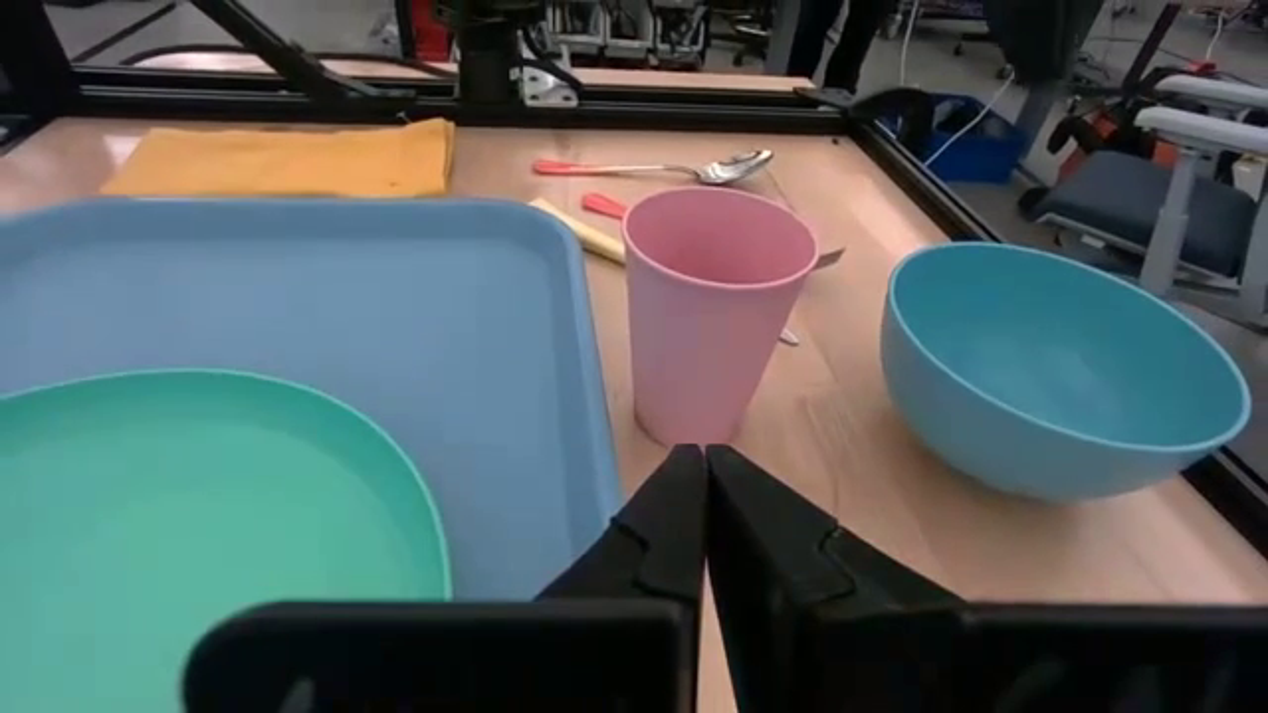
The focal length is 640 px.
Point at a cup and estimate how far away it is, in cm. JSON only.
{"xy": [714, 305], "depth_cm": 24.3}
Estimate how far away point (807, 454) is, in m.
0.317
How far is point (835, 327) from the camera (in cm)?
40.1
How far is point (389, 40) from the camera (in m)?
2.379
